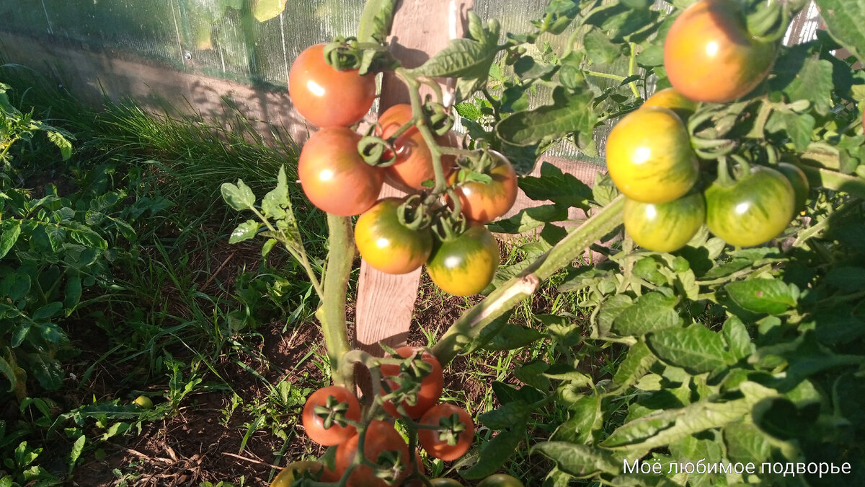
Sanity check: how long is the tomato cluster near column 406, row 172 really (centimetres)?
19.3 cm.
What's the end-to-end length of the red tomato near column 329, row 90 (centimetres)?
I'd put the red tomato near column 329, row 90 at 5.8 cm.
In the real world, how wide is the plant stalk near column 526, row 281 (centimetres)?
Close to 1.7 cm.
